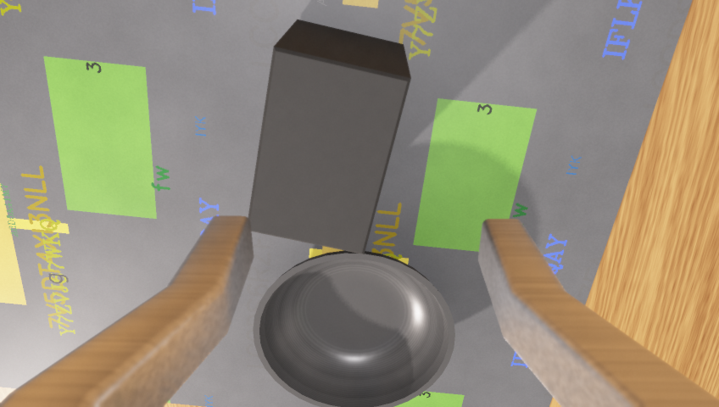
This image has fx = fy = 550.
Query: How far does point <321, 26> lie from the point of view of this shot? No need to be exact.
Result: 0.22 m
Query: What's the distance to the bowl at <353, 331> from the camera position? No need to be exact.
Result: 0.28 m
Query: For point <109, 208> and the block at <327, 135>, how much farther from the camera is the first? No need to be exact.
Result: 0.08 m
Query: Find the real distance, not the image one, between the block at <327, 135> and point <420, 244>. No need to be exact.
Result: 0.10 m
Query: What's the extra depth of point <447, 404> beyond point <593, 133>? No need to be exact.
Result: 0.07 m
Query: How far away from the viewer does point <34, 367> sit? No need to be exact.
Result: 0.31 m
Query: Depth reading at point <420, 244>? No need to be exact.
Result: 0.26 m
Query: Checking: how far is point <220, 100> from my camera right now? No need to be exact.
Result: 0.23 m
